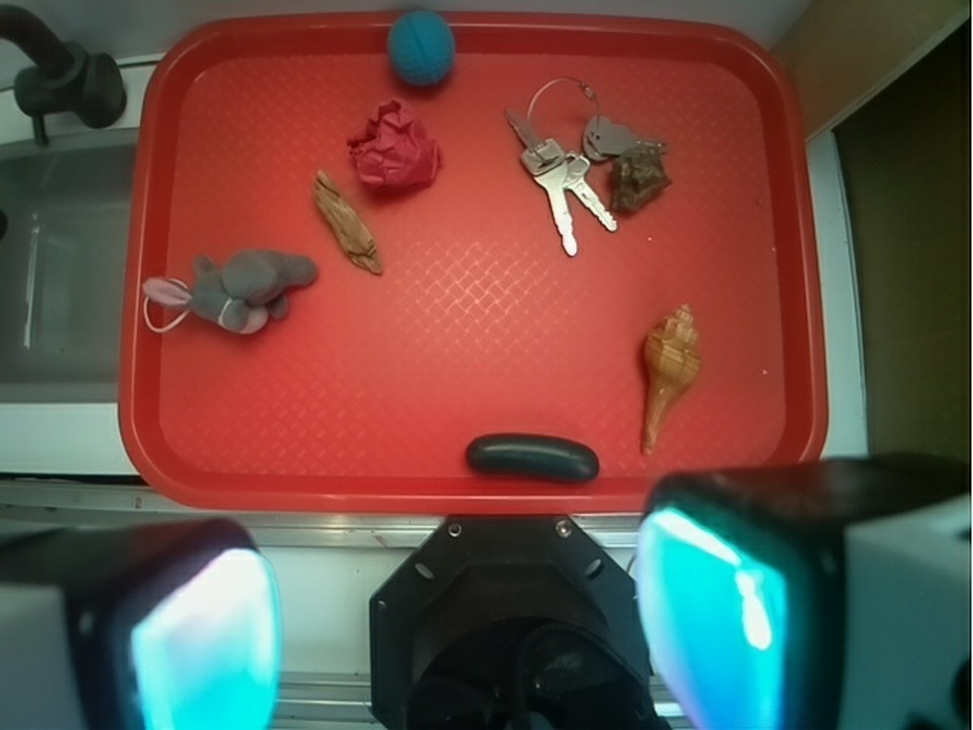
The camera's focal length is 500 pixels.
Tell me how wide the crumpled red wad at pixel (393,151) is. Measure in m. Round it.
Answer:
around 0.05 m
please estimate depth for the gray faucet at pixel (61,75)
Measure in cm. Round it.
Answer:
around 27 cm
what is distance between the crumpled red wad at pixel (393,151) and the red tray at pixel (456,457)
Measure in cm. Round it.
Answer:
around 17 cm
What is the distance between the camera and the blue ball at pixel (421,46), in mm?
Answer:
around 277 mm
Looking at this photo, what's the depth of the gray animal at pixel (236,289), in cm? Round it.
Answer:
around 26 cm
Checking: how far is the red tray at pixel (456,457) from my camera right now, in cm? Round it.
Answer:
around 29 cm
